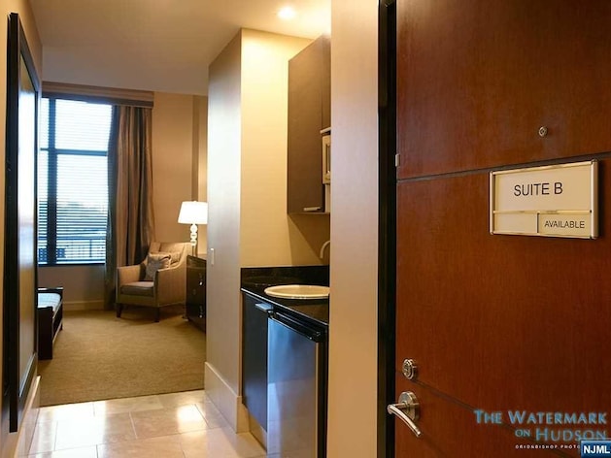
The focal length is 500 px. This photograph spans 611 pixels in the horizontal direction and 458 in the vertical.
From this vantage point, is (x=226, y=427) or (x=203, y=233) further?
(x=203, y=233)

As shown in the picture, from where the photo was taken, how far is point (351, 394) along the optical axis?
1618mm

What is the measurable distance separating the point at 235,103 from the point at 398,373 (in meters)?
2.42

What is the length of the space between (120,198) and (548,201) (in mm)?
6958

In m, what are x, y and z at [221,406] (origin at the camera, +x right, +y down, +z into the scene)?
(-0.58, 1.23, 3.44)

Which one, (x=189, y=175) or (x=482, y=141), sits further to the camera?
(x=189, y=175)

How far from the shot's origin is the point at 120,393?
3.80 meters

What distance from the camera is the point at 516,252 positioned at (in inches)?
34.8

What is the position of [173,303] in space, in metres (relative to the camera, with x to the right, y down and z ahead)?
(-1.72, 0.97, 6.44)

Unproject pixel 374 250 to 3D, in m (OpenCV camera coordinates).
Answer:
(0.20, 0.06, 1.44)

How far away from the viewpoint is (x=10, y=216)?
6.96 feet

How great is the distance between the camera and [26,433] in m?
2.80

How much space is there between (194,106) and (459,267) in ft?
23.3

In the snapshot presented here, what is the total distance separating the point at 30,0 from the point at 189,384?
2.90 meters

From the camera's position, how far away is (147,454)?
111 inches

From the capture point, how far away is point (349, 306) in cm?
162

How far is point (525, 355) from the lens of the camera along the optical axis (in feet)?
2.83

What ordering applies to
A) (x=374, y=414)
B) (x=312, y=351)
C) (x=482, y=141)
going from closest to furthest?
(x=482, y=141)
(x=374, y=414)
(x=312, y=351)

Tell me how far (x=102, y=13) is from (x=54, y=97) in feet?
14.4

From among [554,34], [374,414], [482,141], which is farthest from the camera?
[374,414]

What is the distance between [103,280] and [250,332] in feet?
16.0

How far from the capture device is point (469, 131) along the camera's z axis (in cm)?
99

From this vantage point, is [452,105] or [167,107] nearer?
[452,105]
